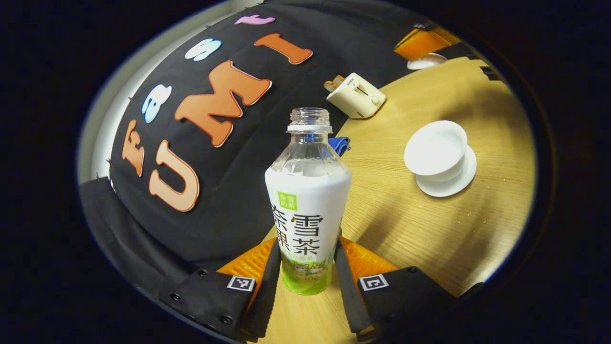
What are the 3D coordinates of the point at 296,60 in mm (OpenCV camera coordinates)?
(-36, -572, 492)

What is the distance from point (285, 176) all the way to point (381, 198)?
19.5 cm

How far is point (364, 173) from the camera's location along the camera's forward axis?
305 millimetres

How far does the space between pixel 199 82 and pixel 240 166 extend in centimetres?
47.3

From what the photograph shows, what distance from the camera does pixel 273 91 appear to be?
20.02 inches

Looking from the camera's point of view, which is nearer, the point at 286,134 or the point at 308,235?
the point at 308,235

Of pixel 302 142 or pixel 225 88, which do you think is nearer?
pixel 302 142

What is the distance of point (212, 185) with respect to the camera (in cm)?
52.8

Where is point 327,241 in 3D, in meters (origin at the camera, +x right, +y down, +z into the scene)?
(0.016, 0.054, 0.099)

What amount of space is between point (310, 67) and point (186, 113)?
0.576 m

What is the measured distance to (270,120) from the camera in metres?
0.549

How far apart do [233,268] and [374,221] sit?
0.637 ft

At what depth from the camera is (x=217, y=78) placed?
426mm

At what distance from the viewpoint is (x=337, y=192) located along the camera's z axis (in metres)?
0.085

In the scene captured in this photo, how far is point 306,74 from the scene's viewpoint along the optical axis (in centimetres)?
53.1

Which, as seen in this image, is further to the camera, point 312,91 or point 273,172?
point 312,91

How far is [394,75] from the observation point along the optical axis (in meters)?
0.416
